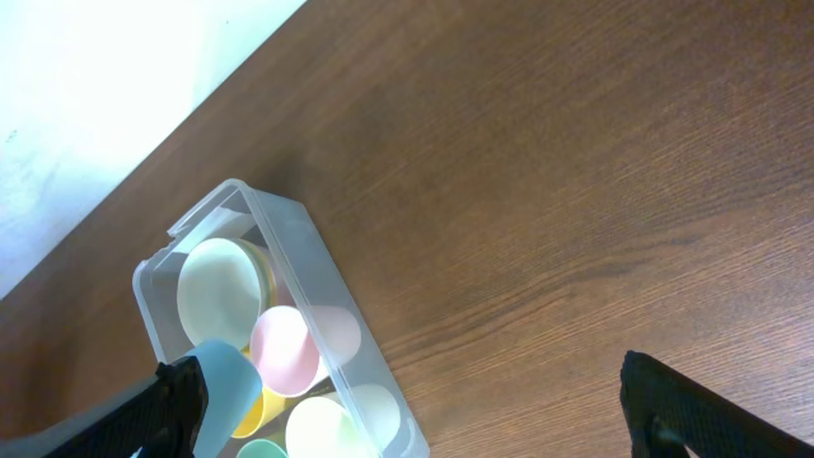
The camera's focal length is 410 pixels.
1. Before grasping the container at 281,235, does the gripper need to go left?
yes
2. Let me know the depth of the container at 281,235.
~38.4 centimeters
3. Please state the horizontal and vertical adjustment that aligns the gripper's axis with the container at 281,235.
11.5 centimeters left, 9.5 centimeters down
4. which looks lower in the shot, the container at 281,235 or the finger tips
the finger tips
